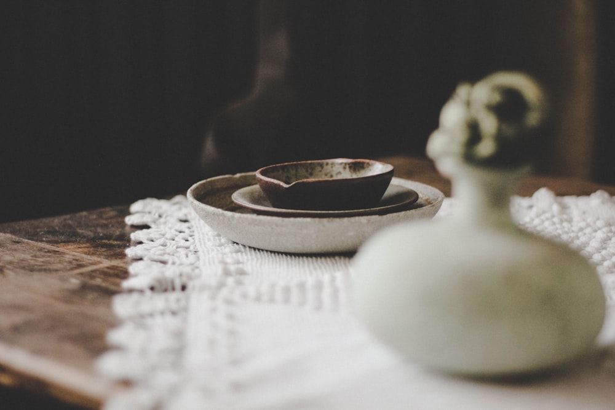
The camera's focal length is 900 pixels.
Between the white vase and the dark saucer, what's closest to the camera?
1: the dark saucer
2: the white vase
2
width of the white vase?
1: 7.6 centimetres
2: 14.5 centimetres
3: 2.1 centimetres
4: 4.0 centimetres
2
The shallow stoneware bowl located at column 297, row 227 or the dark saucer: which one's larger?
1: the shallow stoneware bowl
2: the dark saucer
1
